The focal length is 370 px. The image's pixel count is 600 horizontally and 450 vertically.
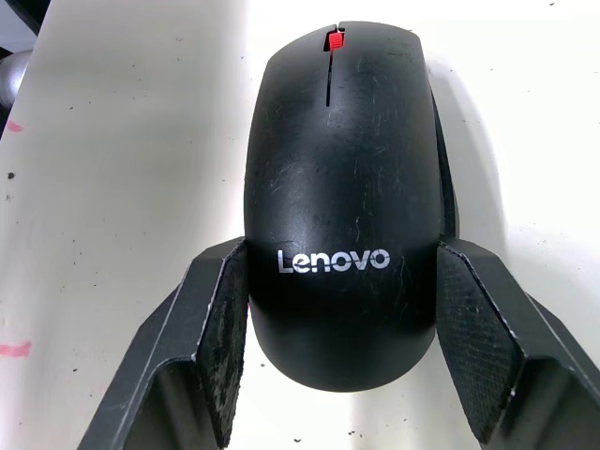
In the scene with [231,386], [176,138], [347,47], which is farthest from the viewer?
[176,138]

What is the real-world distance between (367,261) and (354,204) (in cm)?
1.3

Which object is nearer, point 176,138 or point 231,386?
point 231,386

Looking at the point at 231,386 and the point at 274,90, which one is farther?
the point at 274,90

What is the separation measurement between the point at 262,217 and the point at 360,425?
0.07m

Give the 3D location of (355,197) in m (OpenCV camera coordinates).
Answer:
(0.013, -0.006, 0.086)

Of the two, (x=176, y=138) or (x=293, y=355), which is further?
(x=176, y=138)

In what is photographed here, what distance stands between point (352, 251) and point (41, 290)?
13.2 cm

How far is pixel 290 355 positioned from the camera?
0.09m

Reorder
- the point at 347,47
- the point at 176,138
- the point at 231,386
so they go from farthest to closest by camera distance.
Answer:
the point at 176,138
the point at 347,47
the point at 231,386

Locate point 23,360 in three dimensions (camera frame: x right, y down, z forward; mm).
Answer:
(-104, 52, 137)

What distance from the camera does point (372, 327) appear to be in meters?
0.08

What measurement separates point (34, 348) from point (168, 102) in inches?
4.48

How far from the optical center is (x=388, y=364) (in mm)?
85

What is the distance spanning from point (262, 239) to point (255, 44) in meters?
0.12

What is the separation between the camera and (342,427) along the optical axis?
0.361ft

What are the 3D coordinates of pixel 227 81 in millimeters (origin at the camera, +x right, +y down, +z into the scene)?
(-33, -64, 164)

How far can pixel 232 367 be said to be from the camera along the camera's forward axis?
0.07m

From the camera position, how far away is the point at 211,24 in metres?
0.18

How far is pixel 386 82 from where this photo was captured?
0.10m

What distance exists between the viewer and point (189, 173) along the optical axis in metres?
0.15

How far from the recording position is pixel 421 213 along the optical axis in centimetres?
8.8

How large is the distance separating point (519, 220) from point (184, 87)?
5.83 inches
